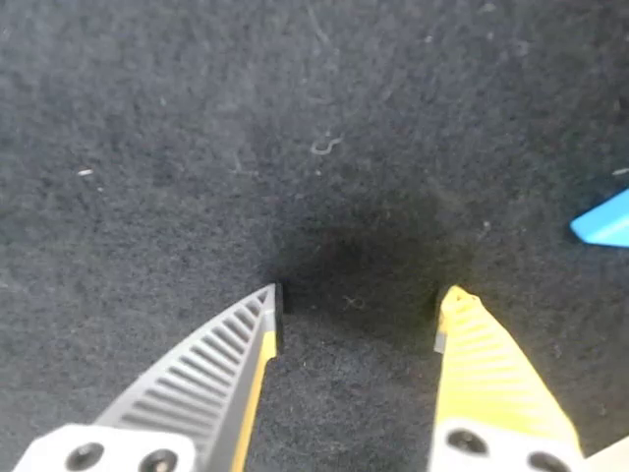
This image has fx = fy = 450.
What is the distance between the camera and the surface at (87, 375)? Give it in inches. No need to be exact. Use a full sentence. Looking through the camera, the surface at (87, 375) is about 5 in away.
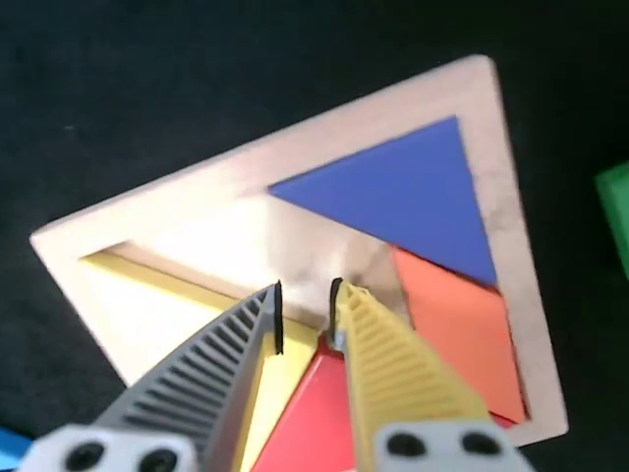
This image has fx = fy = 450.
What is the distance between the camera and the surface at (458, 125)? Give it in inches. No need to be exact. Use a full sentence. Looking through the camera, the surface at (458, 125) is about 4 in away.
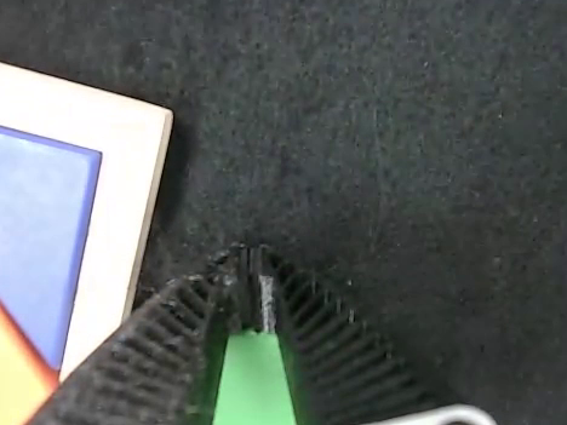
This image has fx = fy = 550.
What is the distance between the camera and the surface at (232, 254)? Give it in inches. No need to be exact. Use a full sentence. Looking through the camera, the surface at (232, 254) is about 5 in away.
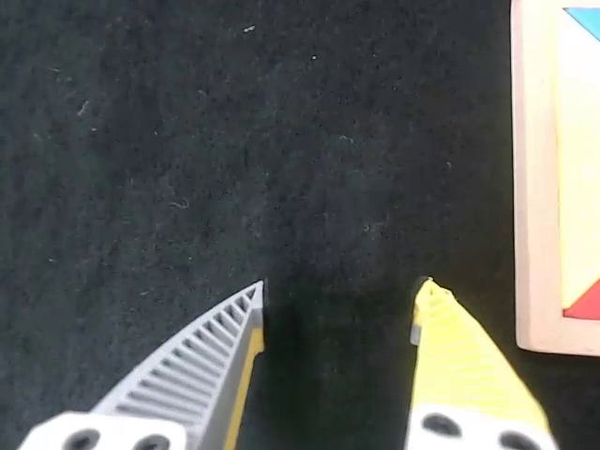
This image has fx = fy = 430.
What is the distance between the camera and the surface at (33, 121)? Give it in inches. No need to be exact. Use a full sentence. Looking through the camera, the surface at (33, 121) is about 6 in away.
